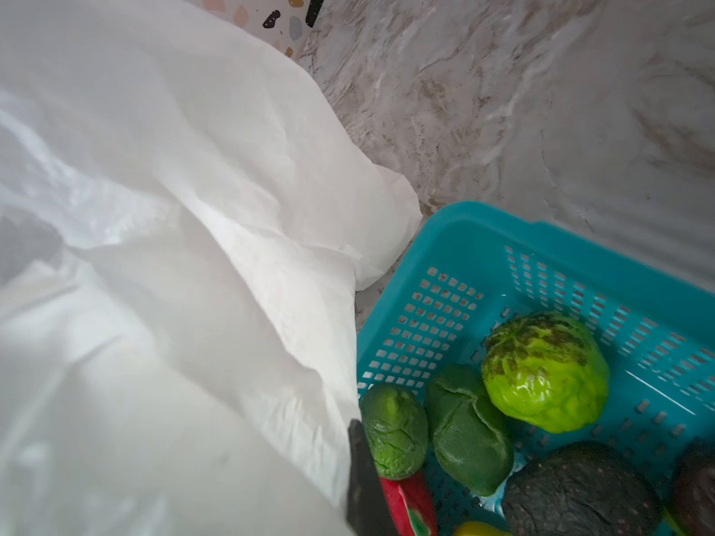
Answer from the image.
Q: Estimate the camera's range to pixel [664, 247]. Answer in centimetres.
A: 21.9
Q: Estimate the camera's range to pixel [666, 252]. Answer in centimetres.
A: 21.7
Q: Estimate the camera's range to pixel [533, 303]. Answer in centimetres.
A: 25.0
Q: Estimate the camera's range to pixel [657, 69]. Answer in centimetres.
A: 24.1
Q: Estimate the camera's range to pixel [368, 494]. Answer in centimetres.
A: 6.5
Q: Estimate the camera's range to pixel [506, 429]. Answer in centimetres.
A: 21.9
